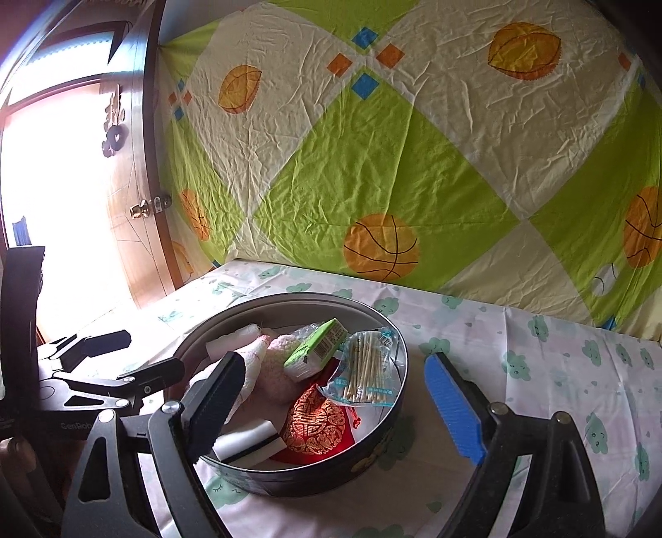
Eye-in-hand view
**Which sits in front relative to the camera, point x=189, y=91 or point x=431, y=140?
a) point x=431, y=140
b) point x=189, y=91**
a

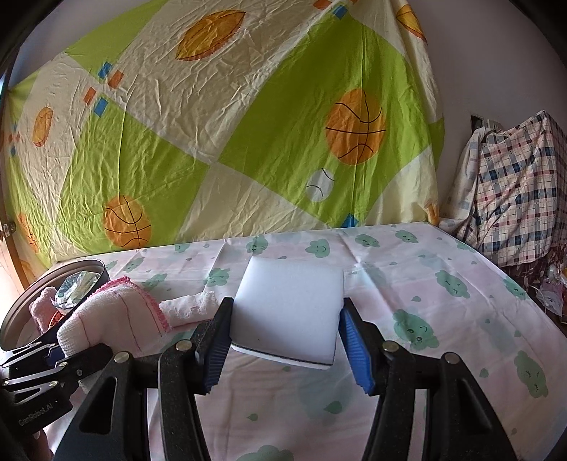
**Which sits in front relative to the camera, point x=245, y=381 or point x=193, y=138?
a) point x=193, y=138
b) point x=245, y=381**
b

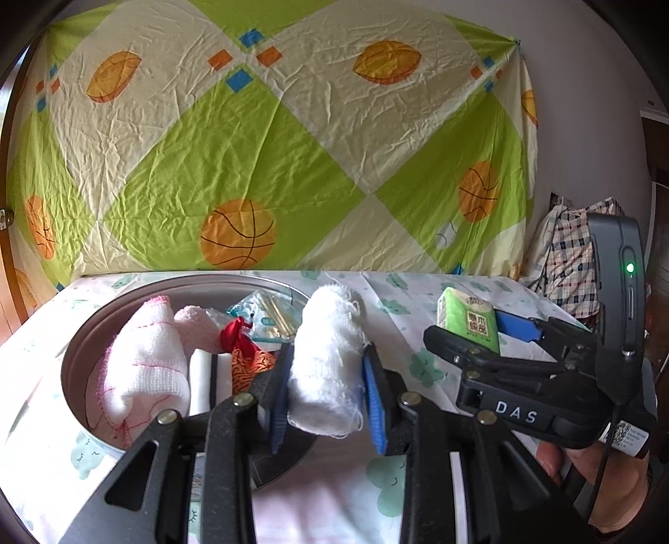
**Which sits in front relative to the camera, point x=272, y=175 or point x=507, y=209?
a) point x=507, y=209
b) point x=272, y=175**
b

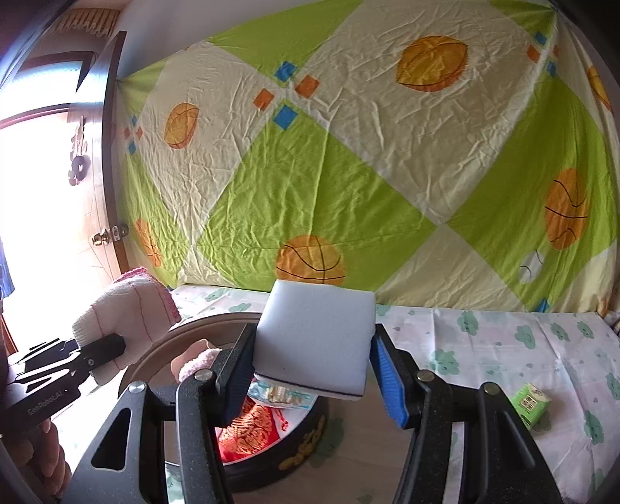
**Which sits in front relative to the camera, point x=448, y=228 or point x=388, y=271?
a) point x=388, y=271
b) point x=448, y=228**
b

